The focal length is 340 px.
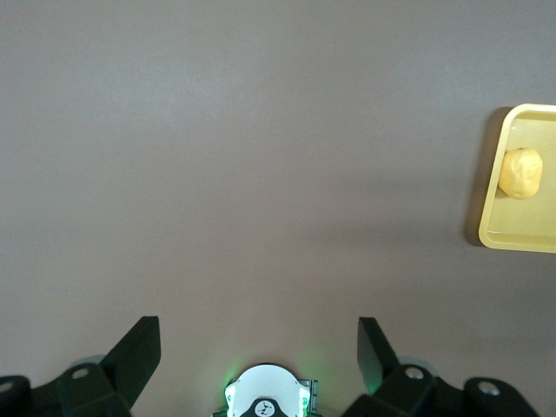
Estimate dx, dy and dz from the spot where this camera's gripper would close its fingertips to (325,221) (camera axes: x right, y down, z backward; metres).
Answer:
(0.097, -0.045, -0.491)

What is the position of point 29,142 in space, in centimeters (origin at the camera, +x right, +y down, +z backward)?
(-48.6, -13.4, -64.7)

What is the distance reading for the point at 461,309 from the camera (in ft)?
2.246

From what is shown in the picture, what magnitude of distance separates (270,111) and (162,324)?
1.642 ft

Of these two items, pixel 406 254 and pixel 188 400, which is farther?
pixel 188 400

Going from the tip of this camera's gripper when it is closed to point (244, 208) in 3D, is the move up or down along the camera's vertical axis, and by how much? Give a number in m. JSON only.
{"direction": "up", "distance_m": 0.070}

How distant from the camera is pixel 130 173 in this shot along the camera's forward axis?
2.139 feet

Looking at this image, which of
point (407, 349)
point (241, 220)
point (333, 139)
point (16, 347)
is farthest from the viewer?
point (16, 347)

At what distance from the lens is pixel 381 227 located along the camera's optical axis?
65.3 centimetres

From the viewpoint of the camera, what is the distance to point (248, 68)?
59.8 cm

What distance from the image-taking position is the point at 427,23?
0.569 meters

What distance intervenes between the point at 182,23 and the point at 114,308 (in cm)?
58.8

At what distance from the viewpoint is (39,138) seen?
0.645 metres

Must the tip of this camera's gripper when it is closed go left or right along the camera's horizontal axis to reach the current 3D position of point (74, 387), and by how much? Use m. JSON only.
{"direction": "left", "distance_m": 0.050}

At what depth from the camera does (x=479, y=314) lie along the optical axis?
2.247 ft

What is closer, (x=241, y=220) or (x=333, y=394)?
(x=241, y=220)

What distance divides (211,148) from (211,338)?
40.3 centimetres

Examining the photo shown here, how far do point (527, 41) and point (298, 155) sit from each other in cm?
43.3

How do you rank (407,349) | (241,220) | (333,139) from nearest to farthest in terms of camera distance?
(333,139) < (241,220) < (407,349)

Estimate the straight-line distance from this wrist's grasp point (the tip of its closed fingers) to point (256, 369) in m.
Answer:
0.627

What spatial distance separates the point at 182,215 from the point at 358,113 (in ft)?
1.265

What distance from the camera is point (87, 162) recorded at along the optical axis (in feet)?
2.134

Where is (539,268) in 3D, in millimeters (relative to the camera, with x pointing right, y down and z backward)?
(511, 110, -657)

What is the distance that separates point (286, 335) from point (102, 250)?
42.2 centimetres

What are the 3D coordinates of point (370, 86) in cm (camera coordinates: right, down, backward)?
(16.0, -22.3, -59.6)

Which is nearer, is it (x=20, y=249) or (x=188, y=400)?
(x=20, y=249)

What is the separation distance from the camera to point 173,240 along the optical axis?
67.9 cm
